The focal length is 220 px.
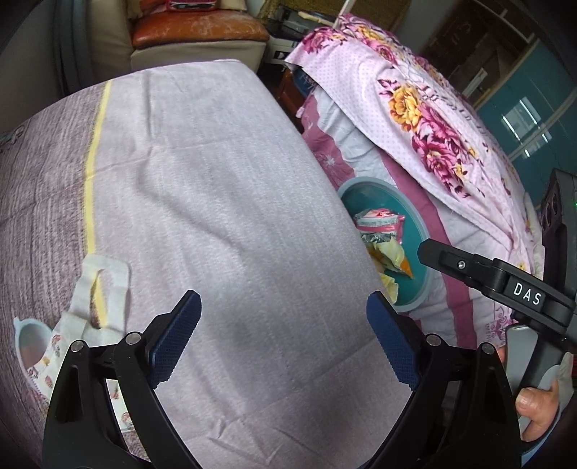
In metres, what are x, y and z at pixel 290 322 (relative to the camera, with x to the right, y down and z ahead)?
(0.007, 0.070, 0.169)

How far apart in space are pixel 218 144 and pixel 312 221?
0.130 meters

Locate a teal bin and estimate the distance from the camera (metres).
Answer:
(414, 231), 0.382 metres

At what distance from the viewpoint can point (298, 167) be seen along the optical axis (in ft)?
0.780

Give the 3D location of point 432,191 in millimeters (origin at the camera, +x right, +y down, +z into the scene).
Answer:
(293, -86, 354)

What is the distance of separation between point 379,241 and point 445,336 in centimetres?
35.1

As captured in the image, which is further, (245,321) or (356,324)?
(356,324)

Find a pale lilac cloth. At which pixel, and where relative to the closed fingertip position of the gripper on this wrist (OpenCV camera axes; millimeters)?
(216, 216), offset (-56, -51, 56)

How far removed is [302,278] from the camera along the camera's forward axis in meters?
0.188

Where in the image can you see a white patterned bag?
(83, 317)

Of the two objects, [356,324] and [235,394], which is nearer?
[235,394]

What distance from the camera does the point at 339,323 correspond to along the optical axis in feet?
0.592

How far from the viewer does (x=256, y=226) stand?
0.195 metres

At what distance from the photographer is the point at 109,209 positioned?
0.155 m

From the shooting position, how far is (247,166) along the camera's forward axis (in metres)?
0.219

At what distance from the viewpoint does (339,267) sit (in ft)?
0.672

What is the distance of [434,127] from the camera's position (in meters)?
0.343

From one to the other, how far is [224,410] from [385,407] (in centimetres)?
15.8

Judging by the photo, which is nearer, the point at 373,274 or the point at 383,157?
the point at 373,274

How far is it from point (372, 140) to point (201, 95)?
14.74 inches
